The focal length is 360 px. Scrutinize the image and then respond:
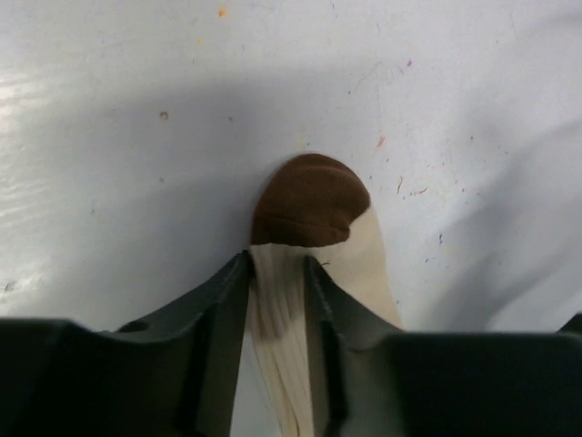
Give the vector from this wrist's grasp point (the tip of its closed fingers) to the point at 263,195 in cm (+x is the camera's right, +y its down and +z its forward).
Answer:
(-0.5, -2.8, 0.1)

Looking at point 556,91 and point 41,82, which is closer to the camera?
point 41,82

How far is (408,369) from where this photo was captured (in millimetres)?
32

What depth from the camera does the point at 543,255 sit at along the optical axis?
0.29m

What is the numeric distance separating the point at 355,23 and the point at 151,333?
0.15 m

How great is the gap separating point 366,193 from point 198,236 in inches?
3.35

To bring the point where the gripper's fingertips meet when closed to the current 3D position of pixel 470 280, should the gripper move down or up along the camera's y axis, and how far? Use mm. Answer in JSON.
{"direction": "down", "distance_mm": 24}

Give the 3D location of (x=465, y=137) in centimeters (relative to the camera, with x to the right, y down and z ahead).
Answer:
(10.4, -4.9, 21.0)

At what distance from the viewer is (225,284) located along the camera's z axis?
0.11 metres

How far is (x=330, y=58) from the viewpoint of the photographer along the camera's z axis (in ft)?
0.51

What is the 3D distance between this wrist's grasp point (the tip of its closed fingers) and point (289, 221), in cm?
1.9

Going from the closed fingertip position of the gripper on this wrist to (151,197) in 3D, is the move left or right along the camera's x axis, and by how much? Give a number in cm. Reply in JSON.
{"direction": "left", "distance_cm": 4.5}

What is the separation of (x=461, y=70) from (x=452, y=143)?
0.131 feet

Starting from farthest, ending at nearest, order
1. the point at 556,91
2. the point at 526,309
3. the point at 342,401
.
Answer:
the point at 526,309, the point at 556,91, the point at 342,401

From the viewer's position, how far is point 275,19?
13.9cm

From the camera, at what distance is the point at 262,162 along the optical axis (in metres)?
0.15

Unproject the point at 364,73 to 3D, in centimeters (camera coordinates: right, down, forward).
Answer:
(3.5, -6.9, 16.5)

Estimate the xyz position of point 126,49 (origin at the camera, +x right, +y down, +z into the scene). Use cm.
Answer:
(-5.4, -5.7, 11.7)

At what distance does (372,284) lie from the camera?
19.3 cm

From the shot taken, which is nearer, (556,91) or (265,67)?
(265,67)

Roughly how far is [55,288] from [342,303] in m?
0.10

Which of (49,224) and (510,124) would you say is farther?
(510,124)

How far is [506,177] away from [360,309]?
8.01 inches

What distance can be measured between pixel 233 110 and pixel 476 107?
0.15 metres

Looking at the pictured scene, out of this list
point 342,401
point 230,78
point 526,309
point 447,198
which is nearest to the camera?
point 342,401

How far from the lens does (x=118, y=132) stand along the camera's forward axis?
120 millimetres

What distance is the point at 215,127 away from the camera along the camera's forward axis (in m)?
0.14
